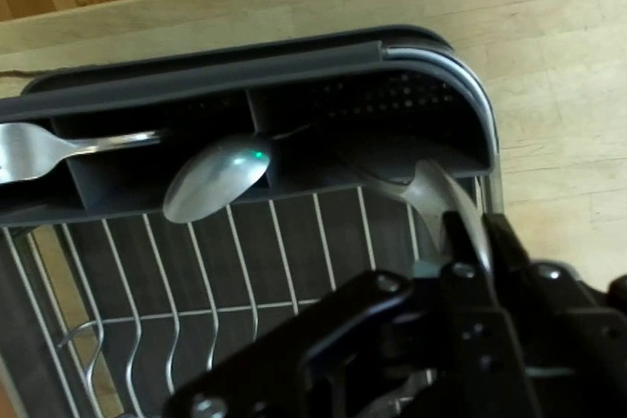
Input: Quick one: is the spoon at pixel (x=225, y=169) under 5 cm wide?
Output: yes
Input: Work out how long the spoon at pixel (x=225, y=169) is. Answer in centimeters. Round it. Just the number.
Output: 6
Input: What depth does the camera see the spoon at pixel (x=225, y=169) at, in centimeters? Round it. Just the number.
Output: 23
